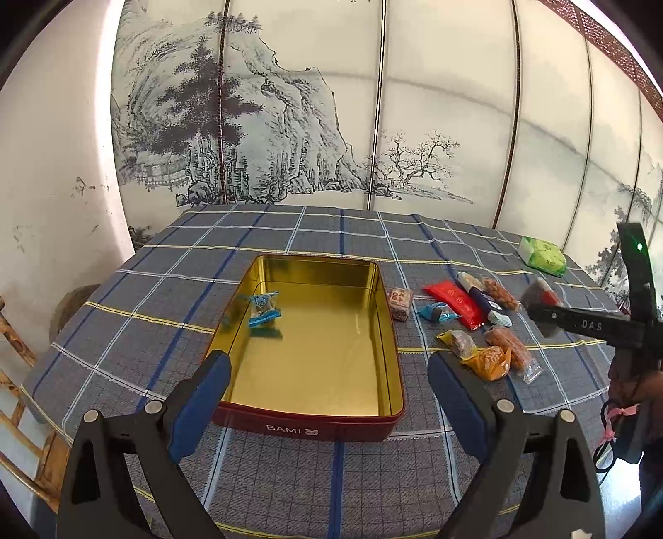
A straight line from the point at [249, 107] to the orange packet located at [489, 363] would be 85.5 cm long.
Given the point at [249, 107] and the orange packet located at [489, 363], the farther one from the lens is the point at [249, 107].
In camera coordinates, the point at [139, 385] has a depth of 21.1 cm.
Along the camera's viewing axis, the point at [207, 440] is 18.0 cm out.
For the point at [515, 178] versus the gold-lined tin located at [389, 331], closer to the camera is the gold-lined tin located at [389, 331].
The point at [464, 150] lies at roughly 68.7 cm from the camera.
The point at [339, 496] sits 15.2 cm from the camera.
